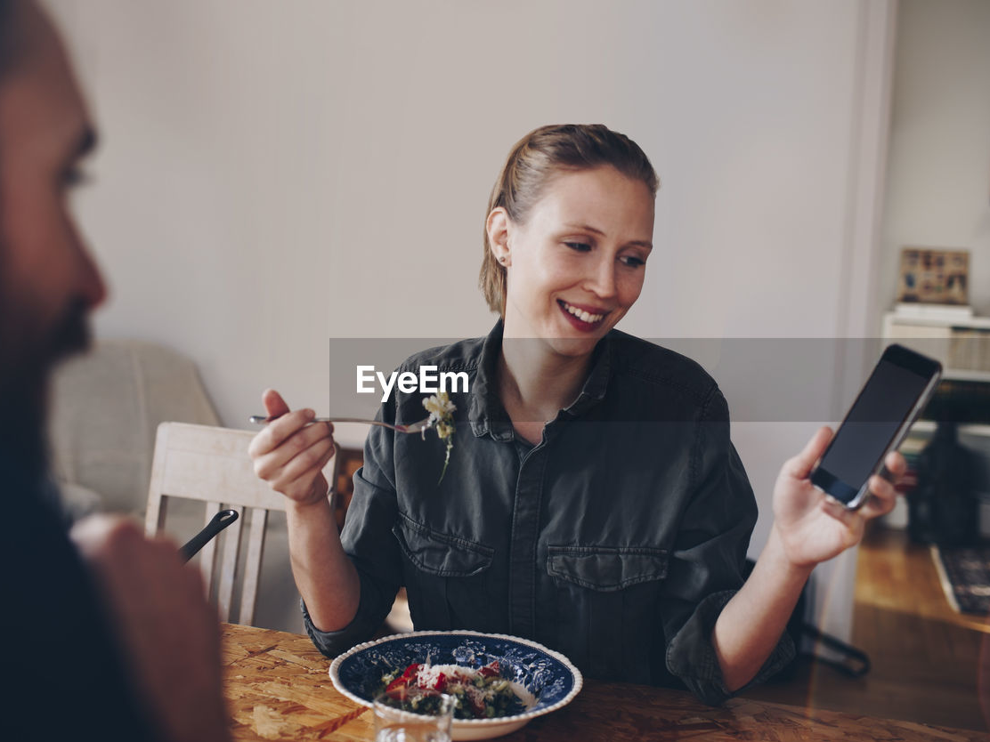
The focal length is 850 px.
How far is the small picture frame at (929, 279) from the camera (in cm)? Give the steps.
Opposite edges: (898, 275), (968, 275)
Real size ≈ 36.4 cm
Size in the image = 968 − 898 = 70 px
Distance from the camera = focal length × real size ÷ size in the image = 850 × 36.4 ÷ 70 = 442.0 cm
